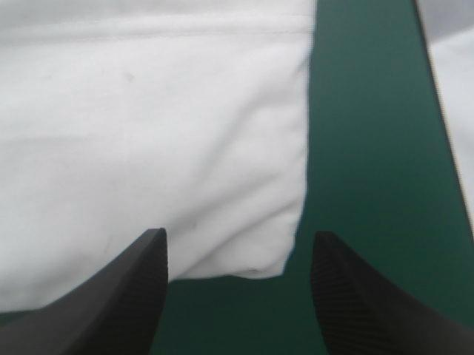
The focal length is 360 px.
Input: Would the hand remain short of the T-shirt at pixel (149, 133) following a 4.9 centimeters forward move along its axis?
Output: Yes
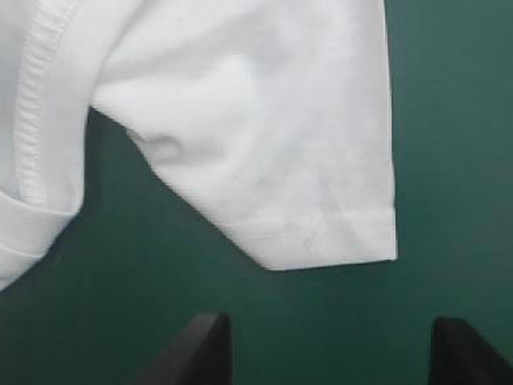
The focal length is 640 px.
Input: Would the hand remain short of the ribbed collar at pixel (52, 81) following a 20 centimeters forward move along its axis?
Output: No
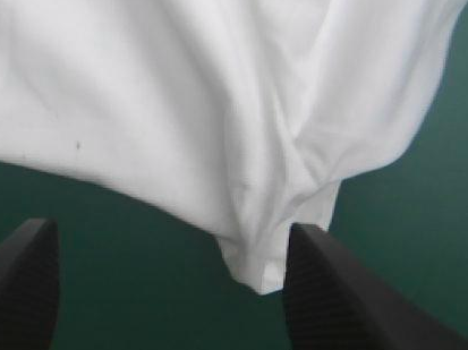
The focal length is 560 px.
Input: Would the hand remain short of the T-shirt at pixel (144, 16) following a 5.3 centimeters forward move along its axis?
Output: Yes
